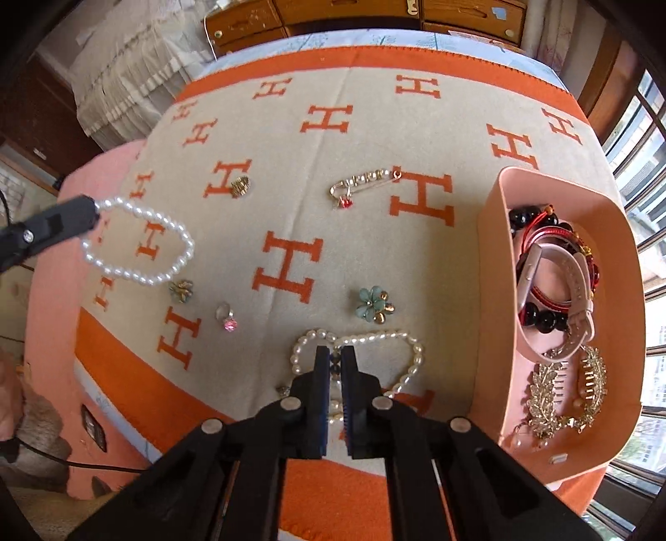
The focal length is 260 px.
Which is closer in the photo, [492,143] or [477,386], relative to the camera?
[477,386]

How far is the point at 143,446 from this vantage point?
6.55 inches

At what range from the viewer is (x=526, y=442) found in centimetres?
10.6

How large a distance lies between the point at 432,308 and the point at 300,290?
0.280ft

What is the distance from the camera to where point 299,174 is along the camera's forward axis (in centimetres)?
19.1

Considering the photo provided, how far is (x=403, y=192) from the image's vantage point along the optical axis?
16.8 centimetres

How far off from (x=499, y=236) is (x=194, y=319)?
0.714ft

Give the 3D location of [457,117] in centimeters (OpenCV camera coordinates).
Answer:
(11.3, -15.6, 17.5)

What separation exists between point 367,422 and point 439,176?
170 millimetres

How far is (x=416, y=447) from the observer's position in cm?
5.6

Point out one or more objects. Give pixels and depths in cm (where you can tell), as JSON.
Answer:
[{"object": "longer pearl strand", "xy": [374, 338]}, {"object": "pink box", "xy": [491, 271], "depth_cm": 12.5}, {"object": "gold round brooch", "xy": [240, 185], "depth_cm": 19.7}, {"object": "blue flower brooch", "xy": [374, 306], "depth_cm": 15.0}, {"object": "beaded safety-pin brooch", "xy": [362, 181], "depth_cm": 17.6}, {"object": "pink-stone ring", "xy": [227, 318]}]

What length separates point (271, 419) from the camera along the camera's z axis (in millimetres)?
70

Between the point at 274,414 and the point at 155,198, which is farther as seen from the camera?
the point at 155,198

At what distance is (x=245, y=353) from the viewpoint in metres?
0.17

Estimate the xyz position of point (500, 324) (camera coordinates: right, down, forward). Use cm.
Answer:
(8.3, 1.9, 10.7)

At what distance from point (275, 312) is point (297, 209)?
7.7cm

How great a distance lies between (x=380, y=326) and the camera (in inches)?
5.94
